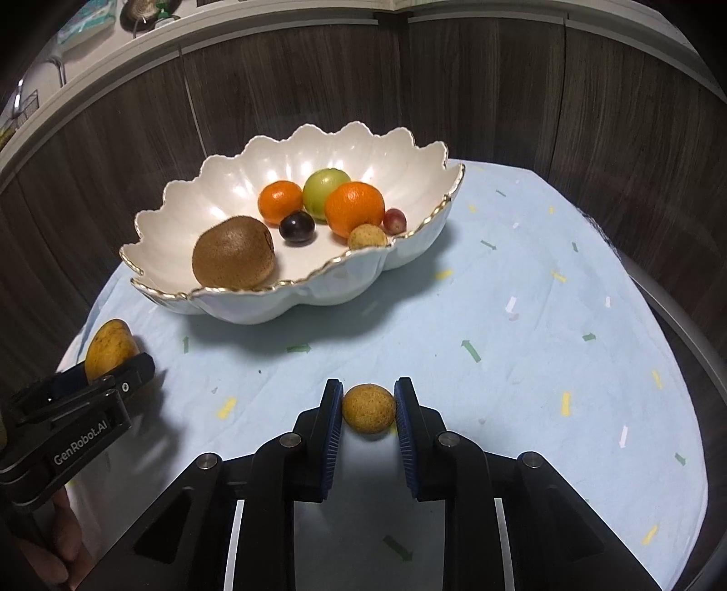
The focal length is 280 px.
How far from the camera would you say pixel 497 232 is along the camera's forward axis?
22.9cm

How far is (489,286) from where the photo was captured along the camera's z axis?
7.31 inches

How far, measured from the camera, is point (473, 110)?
379 mm

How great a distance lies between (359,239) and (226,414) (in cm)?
14.0

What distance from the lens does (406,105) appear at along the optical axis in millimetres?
505

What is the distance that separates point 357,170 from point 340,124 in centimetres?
31.9

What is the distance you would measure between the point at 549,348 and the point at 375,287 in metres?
0.12

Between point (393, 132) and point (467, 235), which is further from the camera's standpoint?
point (393, 132)

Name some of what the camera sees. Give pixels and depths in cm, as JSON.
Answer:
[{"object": "kiwi", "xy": [234, 259], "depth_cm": 16.0}, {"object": "light blue cloth", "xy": [523, 296], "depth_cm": 17.6}, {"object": "green fruit", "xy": [325, 187], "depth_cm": 21.6}, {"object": "dark grape", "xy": [296, 227], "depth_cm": 20.9}, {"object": "small round tan fruit", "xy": [368, 408], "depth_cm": 10.5}, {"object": "red grape", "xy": [394, 219], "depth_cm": 20.3}]

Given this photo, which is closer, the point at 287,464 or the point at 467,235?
the point at 287,464

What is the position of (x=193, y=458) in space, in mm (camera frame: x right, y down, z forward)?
(-96, 81, 118)

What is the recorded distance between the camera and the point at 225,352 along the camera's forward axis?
16.6cm

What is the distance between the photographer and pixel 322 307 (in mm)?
185

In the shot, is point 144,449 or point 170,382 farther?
point 170,382

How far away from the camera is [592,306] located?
0.532 ft

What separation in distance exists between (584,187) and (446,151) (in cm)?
26.4

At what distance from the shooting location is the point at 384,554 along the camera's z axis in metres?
0.09

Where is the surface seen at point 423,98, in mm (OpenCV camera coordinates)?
(117, -450, 455)
